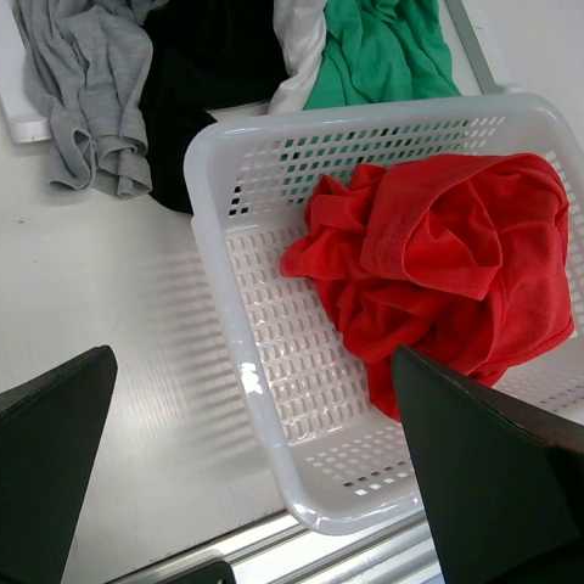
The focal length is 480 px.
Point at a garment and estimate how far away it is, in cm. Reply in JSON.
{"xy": [433, 256], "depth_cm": 31.7}
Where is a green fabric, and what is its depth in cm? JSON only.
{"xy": [385, 54], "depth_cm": 43.9}
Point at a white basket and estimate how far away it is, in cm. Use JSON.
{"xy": [340, 461], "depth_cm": 34.1}
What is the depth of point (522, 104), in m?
0.406
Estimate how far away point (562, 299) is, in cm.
33.3
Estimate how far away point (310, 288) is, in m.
0.414
